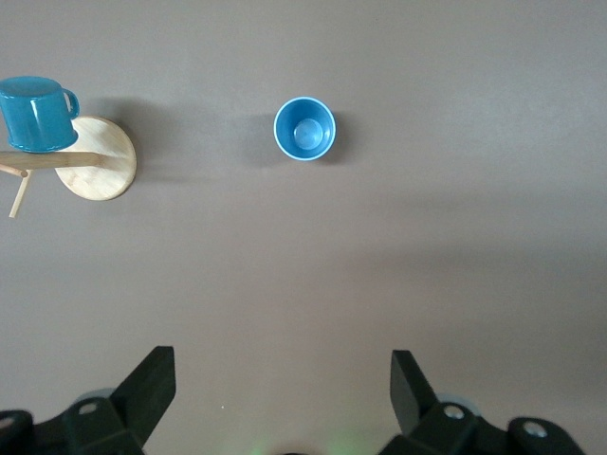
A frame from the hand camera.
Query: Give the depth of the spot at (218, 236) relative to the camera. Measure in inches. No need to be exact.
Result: 24in
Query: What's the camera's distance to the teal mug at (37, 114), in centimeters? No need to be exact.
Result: 43cm
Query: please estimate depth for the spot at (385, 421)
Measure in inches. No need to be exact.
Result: 26in
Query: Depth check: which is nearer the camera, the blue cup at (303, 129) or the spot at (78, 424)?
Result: the spot at (78, 424)
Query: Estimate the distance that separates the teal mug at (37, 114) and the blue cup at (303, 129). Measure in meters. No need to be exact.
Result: 0.34m
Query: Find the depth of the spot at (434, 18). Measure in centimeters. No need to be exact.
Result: 53cm
